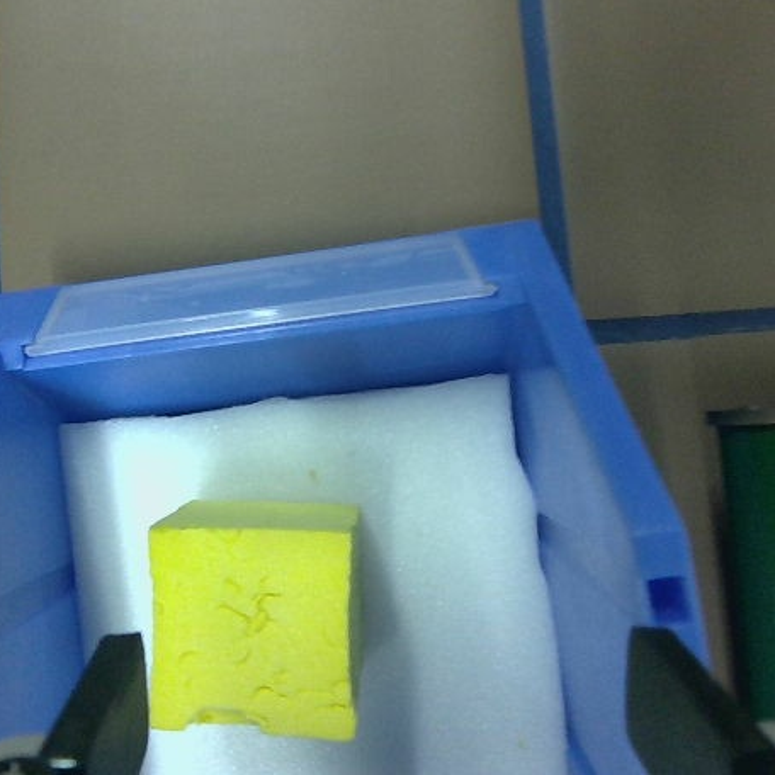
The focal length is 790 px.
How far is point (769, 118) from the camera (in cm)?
30.9
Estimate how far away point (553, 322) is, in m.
0.23
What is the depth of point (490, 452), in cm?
28.0
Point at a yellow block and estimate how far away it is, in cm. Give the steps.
Pixel: (259, 612)
Edges: (153, 619), (351, 621)
Size in pixels = √((351 − 153)² + (621 − 619)²) = 198 px
Real size ≈ 5.8 cm
Distance from the camera = focal length × real size ÷ size in pixels = 790 × 5.8 ÷ 198 = 23.1 cm
